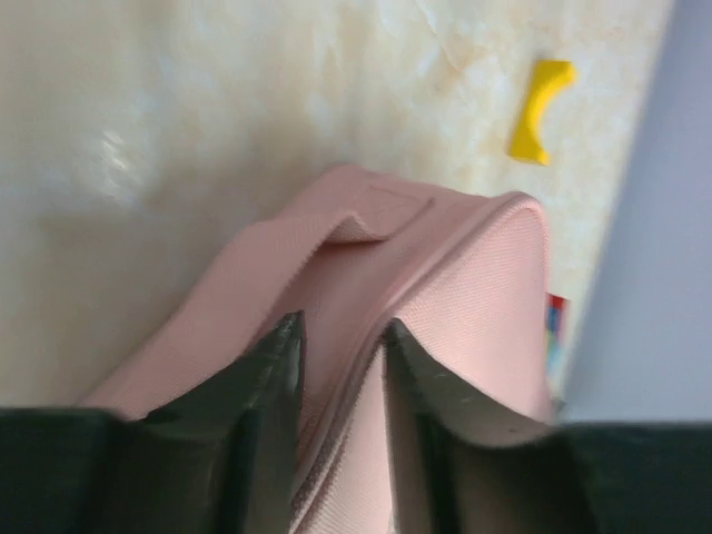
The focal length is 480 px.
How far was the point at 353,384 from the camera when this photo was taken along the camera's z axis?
0.127m

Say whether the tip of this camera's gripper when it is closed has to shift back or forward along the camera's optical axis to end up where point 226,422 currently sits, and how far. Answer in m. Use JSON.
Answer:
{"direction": "back", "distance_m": 0.079}

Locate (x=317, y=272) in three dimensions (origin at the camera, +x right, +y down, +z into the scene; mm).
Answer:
(-13, 2, 160)

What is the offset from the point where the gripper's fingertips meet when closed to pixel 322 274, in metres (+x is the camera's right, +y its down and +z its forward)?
(-0.006, -0.017, 0.009)

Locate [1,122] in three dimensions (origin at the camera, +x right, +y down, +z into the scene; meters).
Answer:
(-0.096, -0.039, 0.125)

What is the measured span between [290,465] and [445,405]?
4.4 cm

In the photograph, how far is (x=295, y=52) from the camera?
194 mm

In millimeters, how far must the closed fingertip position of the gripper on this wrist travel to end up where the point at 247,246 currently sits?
43

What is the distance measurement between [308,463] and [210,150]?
11.8 centimetres

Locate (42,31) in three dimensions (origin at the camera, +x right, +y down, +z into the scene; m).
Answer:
(-0.086, -0.064, 0.127)

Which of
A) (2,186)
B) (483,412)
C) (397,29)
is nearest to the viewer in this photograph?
(483,412)

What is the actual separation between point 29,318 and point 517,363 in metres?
0.192

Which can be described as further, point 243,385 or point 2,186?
point 2,186

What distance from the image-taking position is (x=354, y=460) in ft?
0.422

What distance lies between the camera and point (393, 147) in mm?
263

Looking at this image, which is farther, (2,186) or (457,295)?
(457,295)

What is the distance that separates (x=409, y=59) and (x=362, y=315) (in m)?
0.169

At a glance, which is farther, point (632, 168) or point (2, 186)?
point (632, 168)

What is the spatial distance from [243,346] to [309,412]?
2.7cm

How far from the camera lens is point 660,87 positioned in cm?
71.8

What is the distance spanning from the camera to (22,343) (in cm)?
14.6

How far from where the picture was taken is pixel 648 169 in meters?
0.747

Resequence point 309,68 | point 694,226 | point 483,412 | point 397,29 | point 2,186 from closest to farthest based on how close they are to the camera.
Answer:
point 483,412, point 2,186, point 309,68, point 397,29, point 694,226

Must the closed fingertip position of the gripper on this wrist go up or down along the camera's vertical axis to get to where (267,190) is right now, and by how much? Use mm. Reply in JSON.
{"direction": "up", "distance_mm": 52}

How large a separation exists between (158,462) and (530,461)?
0.099ft

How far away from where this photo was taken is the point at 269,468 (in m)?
0.077

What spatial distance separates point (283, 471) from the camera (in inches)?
3.61
